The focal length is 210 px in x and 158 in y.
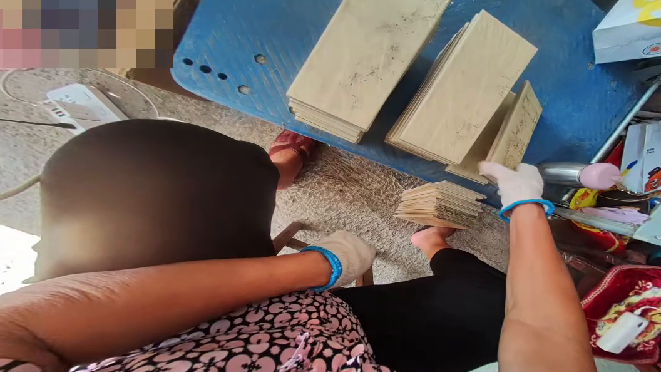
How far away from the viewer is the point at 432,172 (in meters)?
0.412

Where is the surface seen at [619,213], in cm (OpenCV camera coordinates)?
(100.6, 12.5, 47.9)

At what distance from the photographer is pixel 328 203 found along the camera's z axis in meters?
0.652

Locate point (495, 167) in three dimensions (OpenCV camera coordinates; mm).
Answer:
(255, -39, 275)

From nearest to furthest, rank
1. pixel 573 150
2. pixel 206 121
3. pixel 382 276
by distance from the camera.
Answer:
1. pixel 573 150
2. pixel 206 121
3. pixel 382 276

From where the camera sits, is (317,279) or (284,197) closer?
(317,279)

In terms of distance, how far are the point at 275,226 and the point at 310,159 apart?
0.903 ft

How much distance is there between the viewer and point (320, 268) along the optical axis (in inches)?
9.61

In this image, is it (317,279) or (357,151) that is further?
(357,151)

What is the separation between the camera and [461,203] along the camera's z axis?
0.383 meters

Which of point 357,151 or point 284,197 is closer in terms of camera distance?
point 357,151

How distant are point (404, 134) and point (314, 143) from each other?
0.336 m

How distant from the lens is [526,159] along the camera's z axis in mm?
373

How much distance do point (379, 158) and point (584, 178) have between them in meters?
0.404

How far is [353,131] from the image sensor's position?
1.080 feet

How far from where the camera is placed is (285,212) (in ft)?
2.204

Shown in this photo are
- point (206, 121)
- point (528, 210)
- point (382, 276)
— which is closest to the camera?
point (528, 210)

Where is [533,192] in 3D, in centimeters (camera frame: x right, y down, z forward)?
(29.7, 1.3, 24.2)

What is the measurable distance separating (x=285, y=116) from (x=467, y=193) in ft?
1.297

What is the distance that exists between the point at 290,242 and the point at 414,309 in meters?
0.347

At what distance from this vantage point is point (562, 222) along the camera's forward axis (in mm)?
608

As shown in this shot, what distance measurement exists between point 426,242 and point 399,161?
1.066ft

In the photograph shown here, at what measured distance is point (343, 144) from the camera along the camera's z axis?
0.420 m
